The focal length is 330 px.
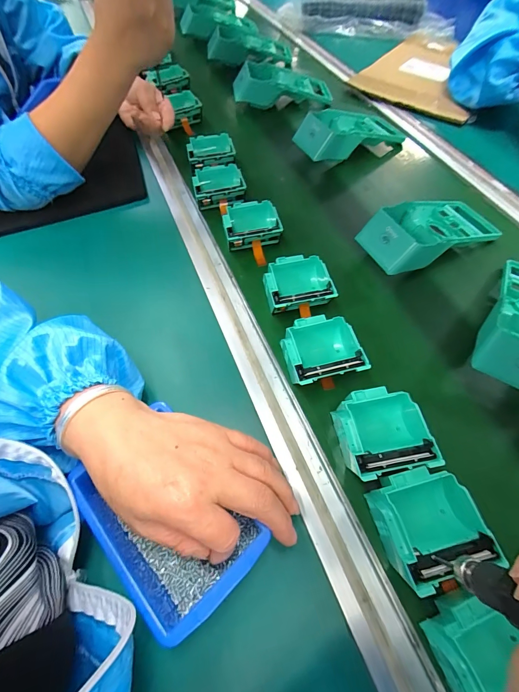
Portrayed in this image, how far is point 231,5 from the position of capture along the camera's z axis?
976mm

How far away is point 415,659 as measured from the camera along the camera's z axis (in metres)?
0.244

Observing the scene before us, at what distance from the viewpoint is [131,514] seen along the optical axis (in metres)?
0.222

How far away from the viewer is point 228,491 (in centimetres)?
22.4

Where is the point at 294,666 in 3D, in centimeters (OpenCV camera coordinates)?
(2.5, 23.4, 24.2)

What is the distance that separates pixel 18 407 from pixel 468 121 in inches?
31.43

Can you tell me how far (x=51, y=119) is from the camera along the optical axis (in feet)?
1.479

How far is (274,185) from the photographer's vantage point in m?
0.547

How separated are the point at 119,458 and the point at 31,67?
2.633ft

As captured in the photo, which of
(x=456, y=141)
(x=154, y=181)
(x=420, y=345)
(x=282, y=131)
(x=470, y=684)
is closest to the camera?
(x=470, y=684)

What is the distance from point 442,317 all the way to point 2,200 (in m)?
0.620

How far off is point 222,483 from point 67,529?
0.488ft

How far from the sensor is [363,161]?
0.566 metres

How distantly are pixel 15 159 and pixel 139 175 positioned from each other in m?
0.165

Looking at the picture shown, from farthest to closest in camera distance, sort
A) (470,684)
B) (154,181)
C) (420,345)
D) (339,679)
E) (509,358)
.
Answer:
(154,181)
(420,345)
(509,358)
(339,679)
(470,684)

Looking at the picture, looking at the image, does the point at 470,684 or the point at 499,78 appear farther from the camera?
the point at 499,78

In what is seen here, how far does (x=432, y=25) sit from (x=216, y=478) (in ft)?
3.753

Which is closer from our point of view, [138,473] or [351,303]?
[138,473]

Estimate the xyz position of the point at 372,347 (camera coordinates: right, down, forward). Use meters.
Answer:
(0.132, 0.002, 0.385)

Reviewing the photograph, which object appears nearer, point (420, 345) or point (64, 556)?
point (64, 556)

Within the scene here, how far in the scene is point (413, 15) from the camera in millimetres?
807

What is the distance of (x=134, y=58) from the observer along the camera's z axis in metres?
0.422

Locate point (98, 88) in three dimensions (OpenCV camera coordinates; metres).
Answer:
(-0.205, -0.327, 0.420)
